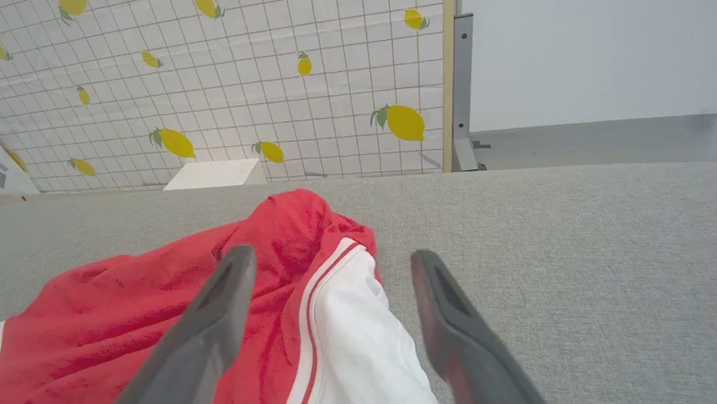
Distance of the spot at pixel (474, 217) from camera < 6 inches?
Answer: No.
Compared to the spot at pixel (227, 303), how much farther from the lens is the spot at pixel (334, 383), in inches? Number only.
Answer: 5.3
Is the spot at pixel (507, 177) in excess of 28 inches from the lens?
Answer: No.
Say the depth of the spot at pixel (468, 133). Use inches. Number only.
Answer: 43.3
